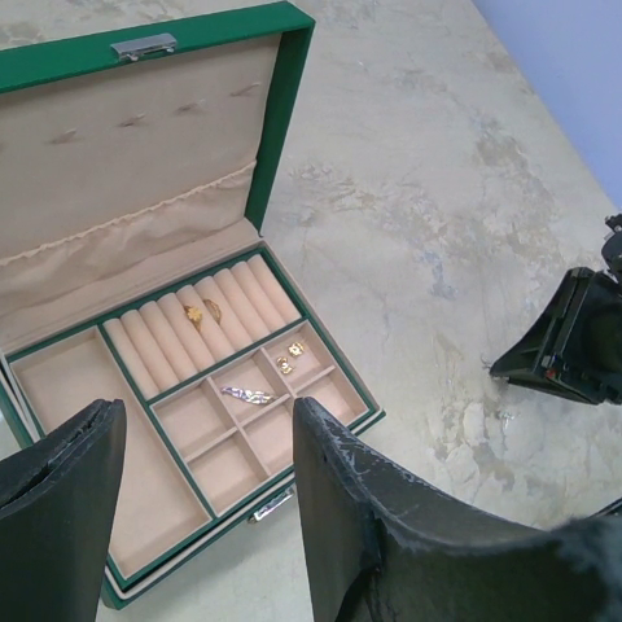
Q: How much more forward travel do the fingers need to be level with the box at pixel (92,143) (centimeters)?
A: 19.1cm
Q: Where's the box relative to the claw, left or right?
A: Left
